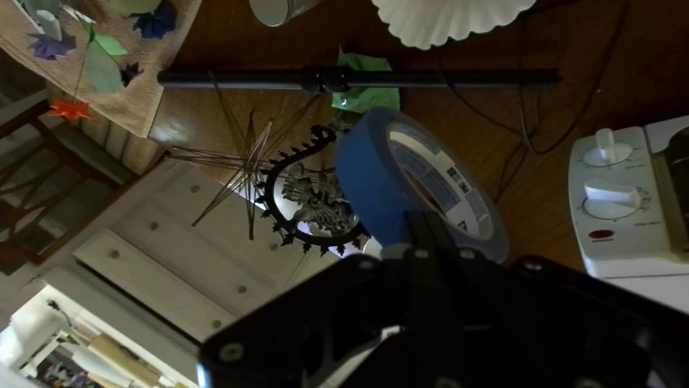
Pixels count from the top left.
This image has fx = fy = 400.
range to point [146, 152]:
143 cm
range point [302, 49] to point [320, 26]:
4 cm
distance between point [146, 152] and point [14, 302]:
62 cm
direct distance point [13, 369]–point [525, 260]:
228 cm
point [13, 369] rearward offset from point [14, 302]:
42 cm
